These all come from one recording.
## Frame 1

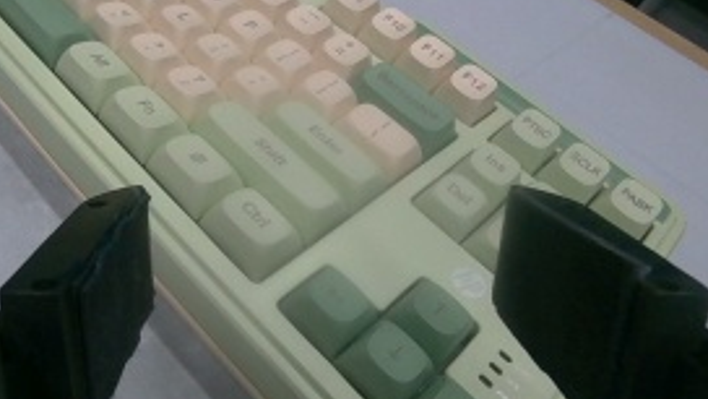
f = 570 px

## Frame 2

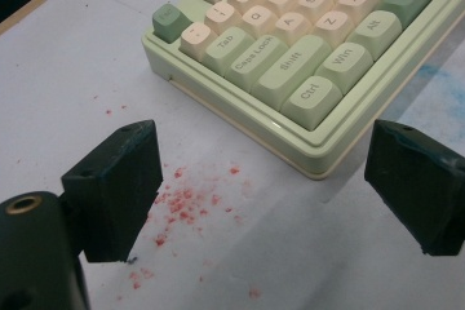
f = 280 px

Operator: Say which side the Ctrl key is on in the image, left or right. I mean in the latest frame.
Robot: right
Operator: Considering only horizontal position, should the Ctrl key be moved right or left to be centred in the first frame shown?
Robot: right
